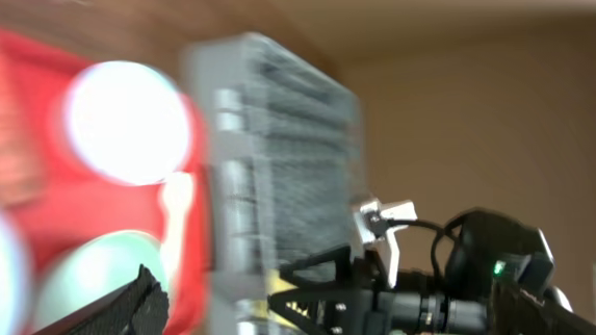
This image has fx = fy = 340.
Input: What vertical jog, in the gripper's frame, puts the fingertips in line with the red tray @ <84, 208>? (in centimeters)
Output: 10 cm down.
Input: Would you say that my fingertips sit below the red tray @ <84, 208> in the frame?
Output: Yes.
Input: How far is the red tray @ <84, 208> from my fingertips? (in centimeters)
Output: Approximately 32 cm.
